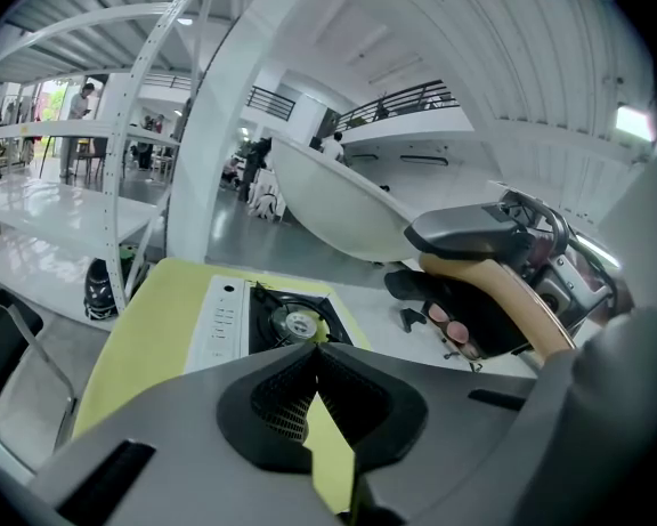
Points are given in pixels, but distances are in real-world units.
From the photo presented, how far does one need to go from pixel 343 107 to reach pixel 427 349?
715.6cm

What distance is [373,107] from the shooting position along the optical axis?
355.8 cm

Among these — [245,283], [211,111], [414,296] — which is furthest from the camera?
[211,111]

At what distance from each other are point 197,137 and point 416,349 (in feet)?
8.340

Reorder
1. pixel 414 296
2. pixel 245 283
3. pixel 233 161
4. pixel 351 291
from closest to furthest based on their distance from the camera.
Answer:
pixel 414 296 < pixel 245 283 < pixel 351 291 < pixel 233 161

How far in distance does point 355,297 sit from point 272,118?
20.035ft

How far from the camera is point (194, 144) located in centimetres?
62.0

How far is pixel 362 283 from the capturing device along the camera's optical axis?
2.040 m

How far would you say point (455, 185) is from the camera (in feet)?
8.896

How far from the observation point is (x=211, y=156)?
69.2cm

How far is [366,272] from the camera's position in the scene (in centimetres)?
241.8

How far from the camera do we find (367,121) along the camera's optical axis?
12.396 ft

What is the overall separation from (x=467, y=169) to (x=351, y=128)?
3.366m

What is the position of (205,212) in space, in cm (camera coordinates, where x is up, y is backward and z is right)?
(29.1, -83.8, -70.6)

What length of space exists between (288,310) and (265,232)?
2.176m

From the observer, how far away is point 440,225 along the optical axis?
3.72 inches

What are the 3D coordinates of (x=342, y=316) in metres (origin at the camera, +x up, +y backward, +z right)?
(-0.147, -0.462, 0.040)

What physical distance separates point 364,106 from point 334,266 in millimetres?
4781

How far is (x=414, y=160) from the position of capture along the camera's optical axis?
307.6cm

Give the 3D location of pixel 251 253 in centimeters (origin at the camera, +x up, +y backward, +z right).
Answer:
(9.7, -175.7, -83.2)

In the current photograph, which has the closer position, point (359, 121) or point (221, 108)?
point (221, 108)

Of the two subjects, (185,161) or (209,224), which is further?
(209,224)

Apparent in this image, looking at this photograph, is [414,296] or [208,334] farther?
[208,334]
